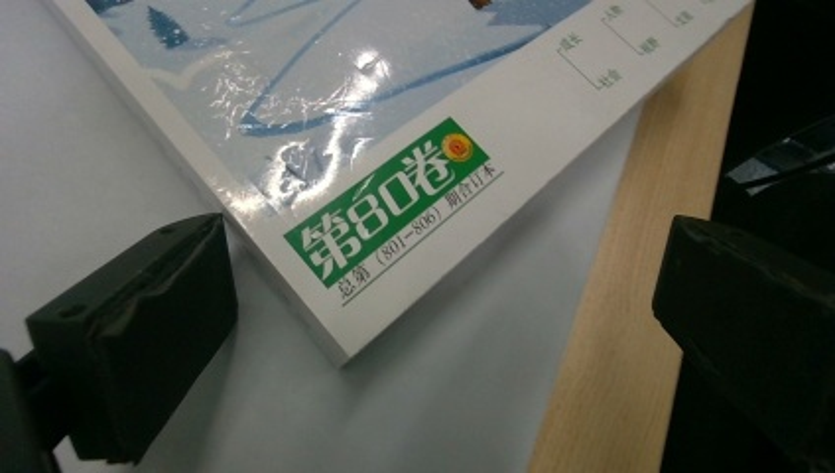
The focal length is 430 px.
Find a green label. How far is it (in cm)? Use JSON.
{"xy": [339, 235], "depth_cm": 10.4}
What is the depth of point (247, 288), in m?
0.095
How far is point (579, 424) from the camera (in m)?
0.118
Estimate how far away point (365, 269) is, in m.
0.103
